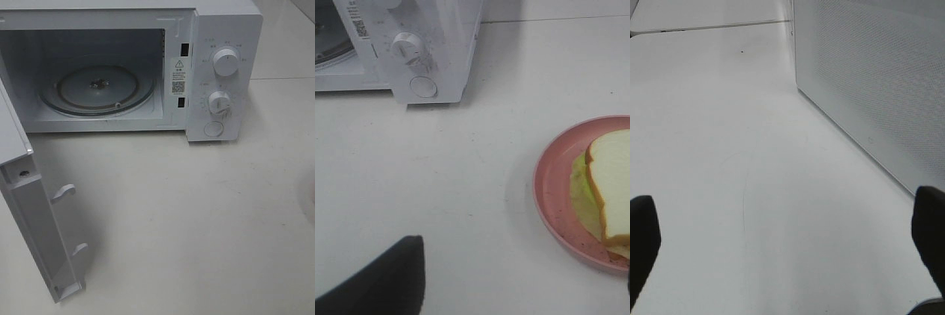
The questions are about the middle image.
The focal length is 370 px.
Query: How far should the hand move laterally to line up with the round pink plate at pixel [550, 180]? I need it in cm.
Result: right by 3.5
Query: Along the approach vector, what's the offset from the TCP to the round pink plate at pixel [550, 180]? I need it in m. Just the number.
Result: 0.305
